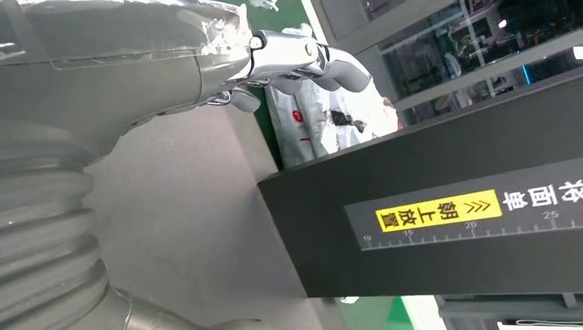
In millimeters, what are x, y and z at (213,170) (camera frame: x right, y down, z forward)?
(-74, 4, 283)

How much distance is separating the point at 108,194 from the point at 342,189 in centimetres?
18.7

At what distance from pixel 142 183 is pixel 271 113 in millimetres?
219

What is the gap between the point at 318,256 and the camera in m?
0.314

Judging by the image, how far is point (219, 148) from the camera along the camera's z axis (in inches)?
11.66

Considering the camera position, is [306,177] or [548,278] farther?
[306,177]

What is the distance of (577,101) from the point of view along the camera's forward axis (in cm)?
17.6

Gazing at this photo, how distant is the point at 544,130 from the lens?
0.616ft

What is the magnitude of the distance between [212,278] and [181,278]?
3.1 cm

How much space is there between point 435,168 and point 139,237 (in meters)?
0.226

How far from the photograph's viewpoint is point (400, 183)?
0.245 m

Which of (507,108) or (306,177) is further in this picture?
(306,177)

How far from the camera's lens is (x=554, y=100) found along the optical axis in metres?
0.181

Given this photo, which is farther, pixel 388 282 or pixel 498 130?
pixel 388 282

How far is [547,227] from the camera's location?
0.202m

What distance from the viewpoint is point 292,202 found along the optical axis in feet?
1.020

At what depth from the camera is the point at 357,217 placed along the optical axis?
27.5 cm

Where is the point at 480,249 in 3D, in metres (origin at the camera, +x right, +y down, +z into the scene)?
(0.146, 0.064, 0.228)

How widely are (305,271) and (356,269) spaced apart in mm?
63

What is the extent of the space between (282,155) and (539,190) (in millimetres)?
274

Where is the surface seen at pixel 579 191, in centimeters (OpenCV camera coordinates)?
(18.3, 1.6, 18.8)
